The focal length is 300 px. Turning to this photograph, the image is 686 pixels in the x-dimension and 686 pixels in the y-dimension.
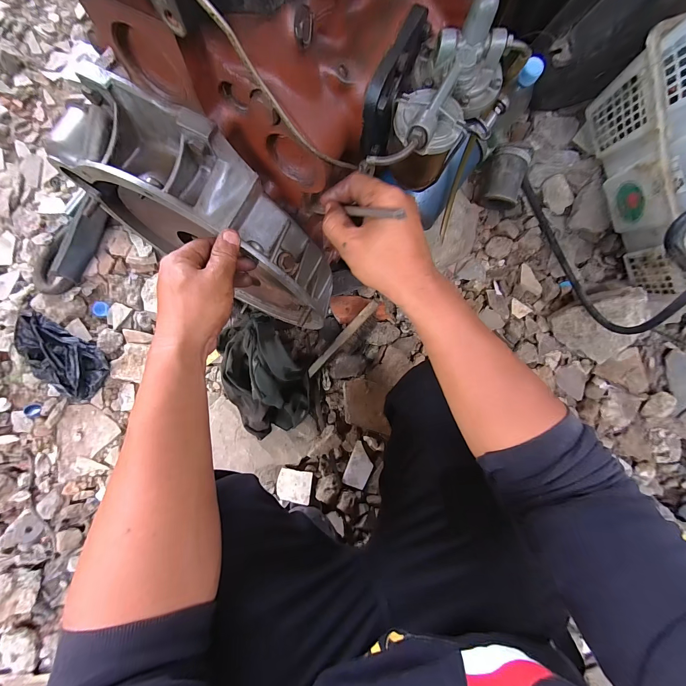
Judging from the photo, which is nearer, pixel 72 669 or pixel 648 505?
pixel 72 669

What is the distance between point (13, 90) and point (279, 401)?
100.3cm

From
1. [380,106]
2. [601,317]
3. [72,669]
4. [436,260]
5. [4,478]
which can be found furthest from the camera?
[4,478]

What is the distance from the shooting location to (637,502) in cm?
21.1

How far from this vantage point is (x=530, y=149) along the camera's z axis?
2.098ft

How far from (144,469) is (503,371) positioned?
276 mm

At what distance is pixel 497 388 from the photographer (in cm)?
24.4

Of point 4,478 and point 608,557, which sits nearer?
point 608,557

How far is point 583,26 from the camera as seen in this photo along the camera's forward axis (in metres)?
0.504

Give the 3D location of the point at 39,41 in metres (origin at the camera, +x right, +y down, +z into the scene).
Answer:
(-0.754, -0.749, 0.757)

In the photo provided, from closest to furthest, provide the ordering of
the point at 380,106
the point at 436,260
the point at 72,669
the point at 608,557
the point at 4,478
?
1. the point at 72,669
2. the point at 608,557
3. the point at 380,106
4. the point at 436,260
5. the point at 4,478

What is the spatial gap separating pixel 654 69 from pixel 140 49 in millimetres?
694

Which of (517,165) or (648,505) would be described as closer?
(648,505)

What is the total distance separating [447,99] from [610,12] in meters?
0.506

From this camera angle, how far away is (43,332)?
617 mm

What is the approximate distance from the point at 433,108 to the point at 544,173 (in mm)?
619

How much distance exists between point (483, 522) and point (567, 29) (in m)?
0.789

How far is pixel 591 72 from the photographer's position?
21.74 inches

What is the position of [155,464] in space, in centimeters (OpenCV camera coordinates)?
(-13.1, 8.5, 21.3)

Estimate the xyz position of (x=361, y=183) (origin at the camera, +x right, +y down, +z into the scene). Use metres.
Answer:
(0.015, -0.130, 0.250)

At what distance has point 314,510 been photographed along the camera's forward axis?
2.070 ft

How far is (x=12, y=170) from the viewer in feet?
2.414

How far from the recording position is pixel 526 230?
0.707 meters
